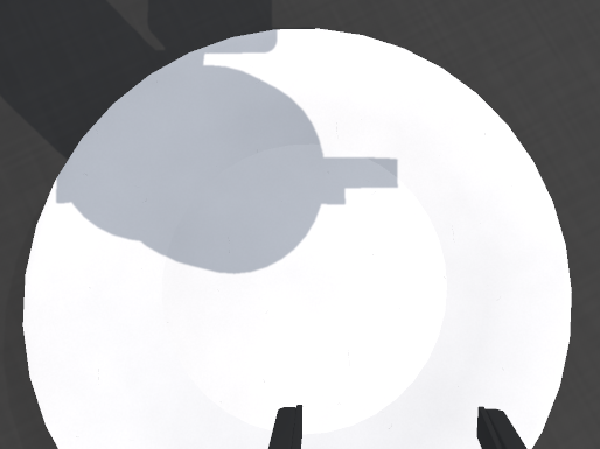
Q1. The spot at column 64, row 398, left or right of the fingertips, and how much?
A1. Left by 10.8 cm

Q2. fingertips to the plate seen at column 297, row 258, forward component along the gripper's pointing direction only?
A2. 13.7 cm

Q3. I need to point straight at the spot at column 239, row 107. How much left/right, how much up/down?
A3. Left by 5.1 cm; up by 4.9 cm

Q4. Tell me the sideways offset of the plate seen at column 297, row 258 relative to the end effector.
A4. Left by 2.6 cm

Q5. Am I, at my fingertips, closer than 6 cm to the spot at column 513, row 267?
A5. No

